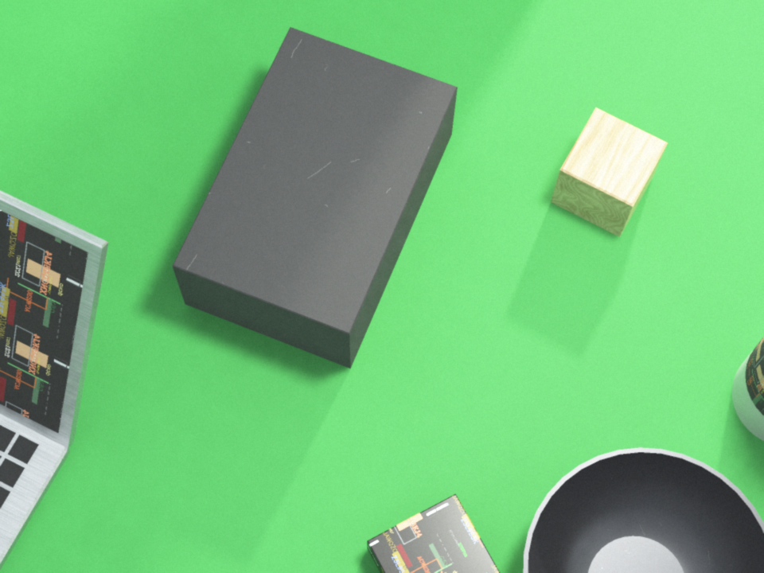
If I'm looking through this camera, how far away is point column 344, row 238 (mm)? 1010 mm.
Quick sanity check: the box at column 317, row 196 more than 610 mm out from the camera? Yes.
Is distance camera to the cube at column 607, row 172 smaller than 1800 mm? Yes.
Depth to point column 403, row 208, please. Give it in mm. 1019 mm.
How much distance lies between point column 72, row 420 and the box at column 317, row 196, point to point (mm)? 232 mm.
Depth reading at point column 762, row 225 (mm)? 1102 mm.
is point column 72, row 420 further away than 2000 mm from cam No.
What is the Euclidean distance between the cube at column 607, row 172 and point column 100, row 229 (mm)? 384 mm.
